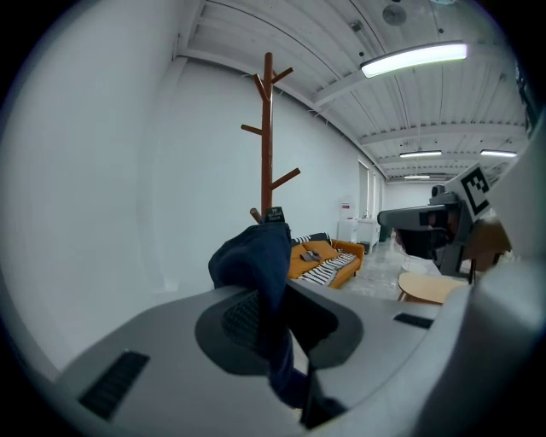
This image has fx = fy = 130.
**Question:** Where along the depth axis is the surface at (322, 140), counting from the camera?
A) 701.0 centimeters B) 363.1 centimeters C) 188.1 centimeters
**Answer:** C) 188.1 centimeters

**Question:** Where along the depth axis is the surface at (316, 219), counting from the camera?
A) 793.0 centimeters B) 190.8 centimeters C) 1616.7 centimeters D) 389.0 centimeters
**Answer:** B) 190.8 centimeters

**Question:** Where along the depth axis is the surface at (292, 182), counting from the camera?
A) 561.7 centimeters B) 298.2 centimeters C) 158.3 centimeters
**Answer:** C) 158.3 centimeters

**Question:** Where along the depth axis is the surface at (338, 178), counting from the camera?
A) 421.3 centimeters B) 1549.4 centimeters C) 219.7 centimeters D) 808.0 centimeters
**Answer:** C) 219.7 centimeters

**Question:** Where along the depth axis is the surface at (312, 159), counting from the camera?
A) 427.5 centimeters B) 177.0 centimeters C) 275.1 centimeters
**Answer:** B) 177.0 centimeters

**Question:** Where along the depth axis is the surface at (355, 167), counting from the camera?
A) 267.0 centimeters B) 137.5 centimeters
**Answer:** A) 267.0 centimeters

